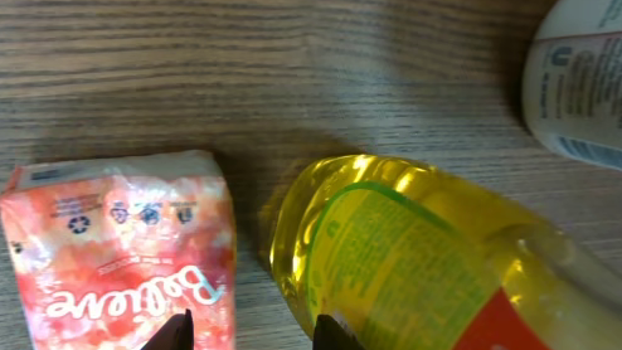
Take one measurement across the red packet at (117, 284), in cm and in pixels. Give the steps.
Physical size ≈ 5.2 cm
Opposite edges: (20, 293), (233, 274)
Size in pixels = √((233 − 20)² + (293 − 274)²) = 214 px
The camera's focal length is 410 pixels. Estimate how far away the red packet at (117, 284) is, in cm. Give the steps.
Distance = focal length × physical size / size in pixels = 410 × 5.2 / 214 = 10.0 cm
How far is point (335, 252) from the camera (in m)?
0.101
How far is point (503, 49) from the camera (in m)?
0.139
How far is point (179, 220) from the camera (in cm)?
10.2
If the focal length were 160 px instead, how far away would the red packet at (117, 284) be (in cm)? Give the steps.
Distance = focal length × physical size / size in pixels = 160 × 5.2 / 214 = 3.9 cm
